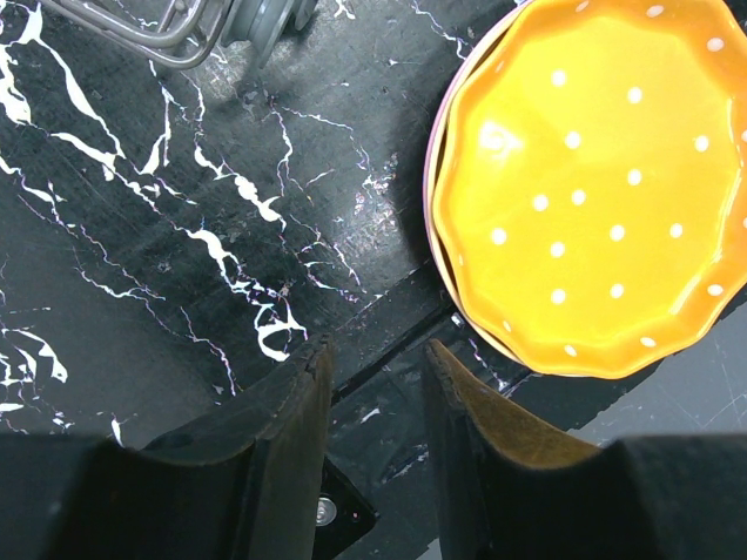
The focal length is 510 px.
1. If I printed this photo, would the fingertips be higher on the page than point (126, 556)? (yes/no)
Yes.
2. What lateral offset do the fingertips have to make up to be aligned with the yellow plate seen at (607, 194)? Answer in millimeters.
Just about 119 mm to the right.
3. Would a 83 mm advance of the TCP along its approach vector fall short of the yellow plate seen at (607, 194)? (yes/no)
yes
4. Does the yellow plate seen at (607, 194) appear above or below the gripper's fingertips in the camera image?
In the camera image, the yellow plate seen at (607, 194) is above the gripper's fingertips.
